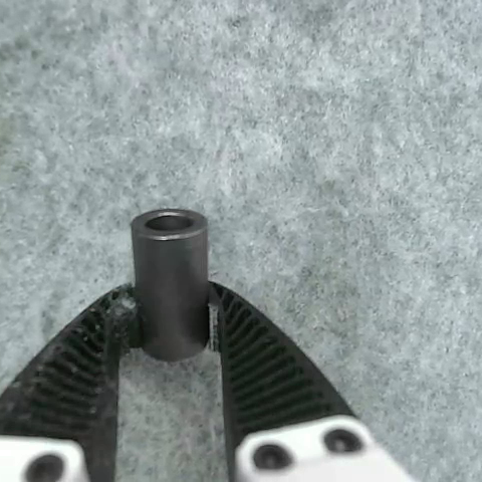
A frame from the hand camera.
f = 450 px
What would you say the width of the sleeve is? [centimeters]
1.9 cm
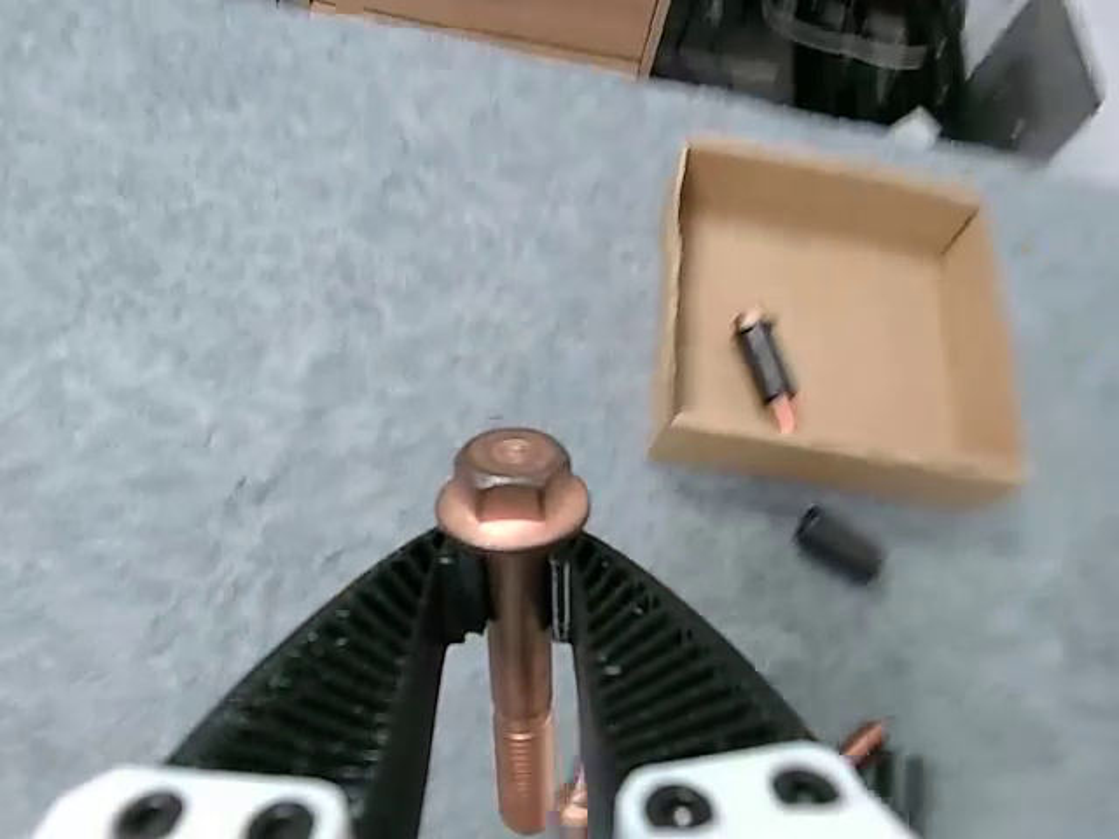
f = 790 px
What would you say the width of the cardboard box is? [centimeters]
15.1 cm
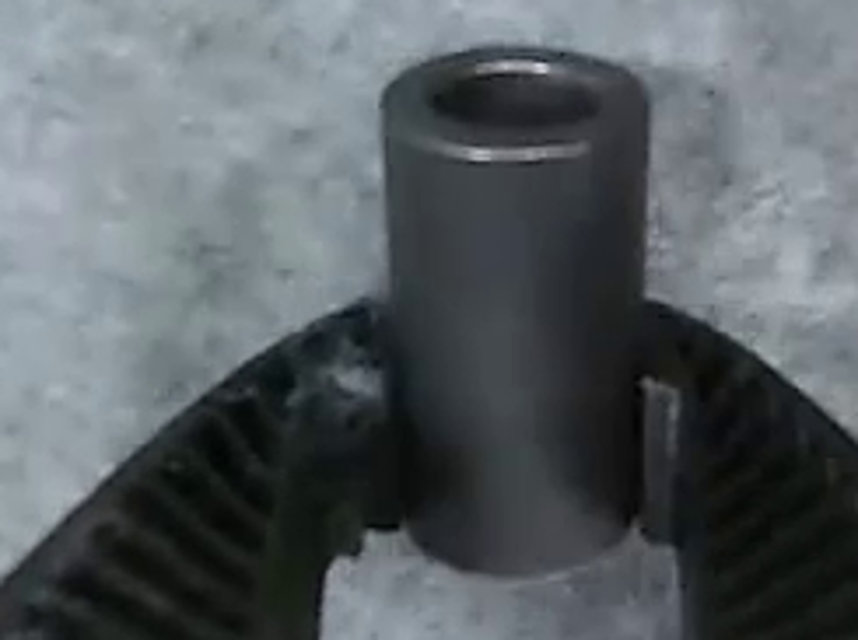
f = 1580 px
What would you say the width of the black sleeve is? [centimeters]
1.9 cm
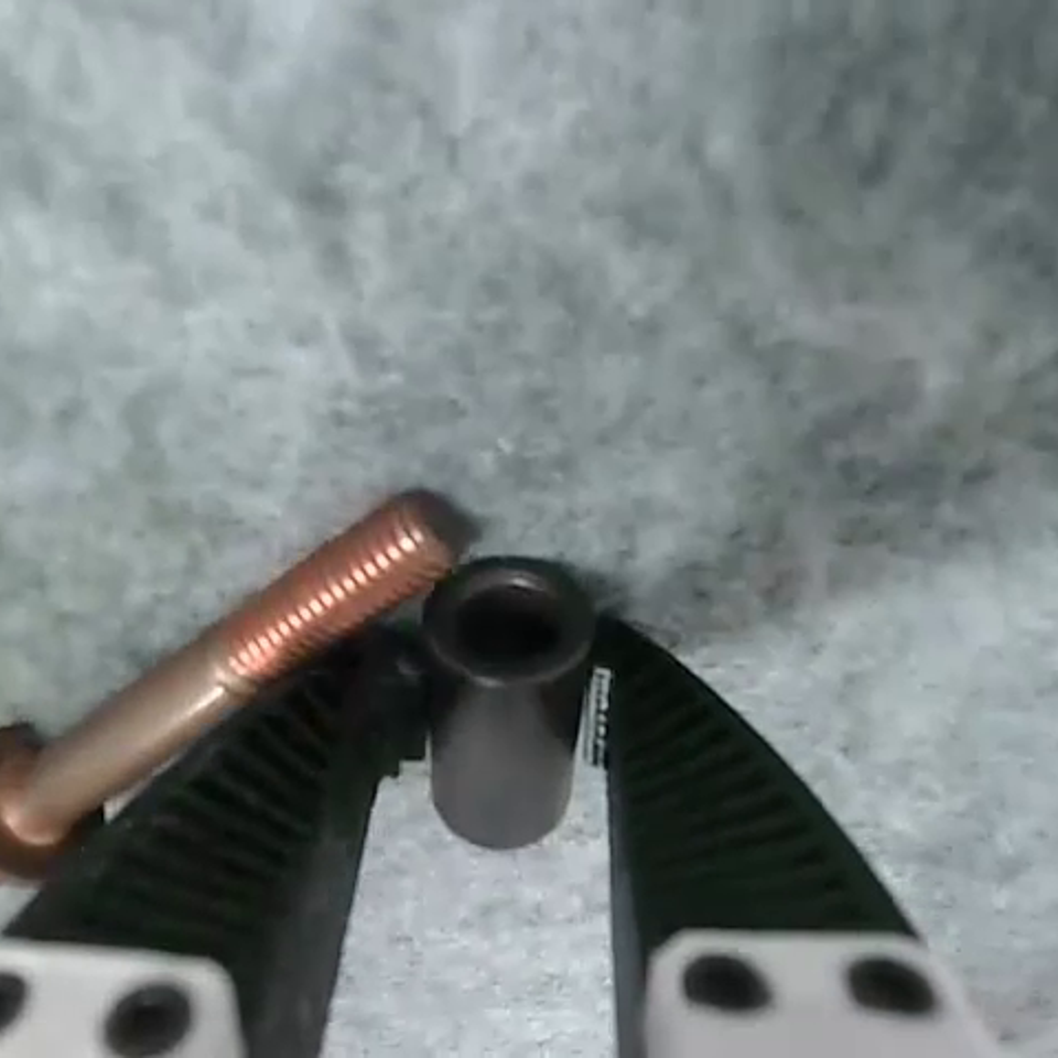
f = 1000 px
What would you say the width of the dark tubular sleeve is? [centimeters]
1.5 cm
